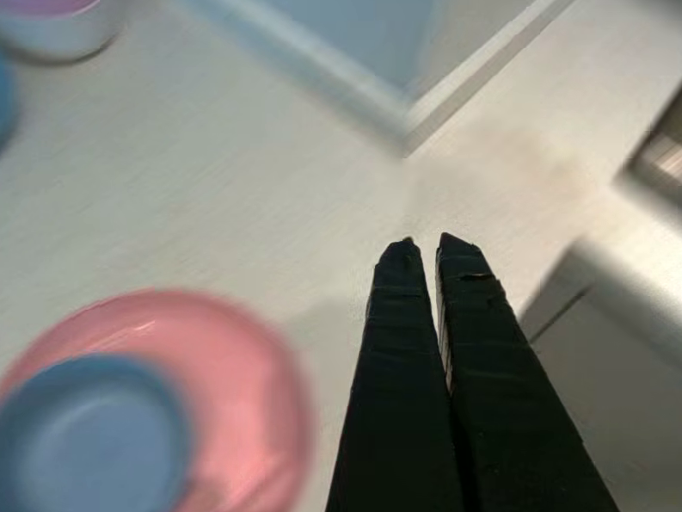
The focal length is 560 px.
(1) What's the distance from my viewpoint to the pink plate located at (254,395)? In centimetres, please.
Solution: 37.5 centimetres
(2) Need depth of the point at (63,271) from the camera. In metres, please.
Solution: 0.418 metres
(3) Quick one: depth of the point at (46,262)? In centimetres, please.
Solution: 42.1 centimetres
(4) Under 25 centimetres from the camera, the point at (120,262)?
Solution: no
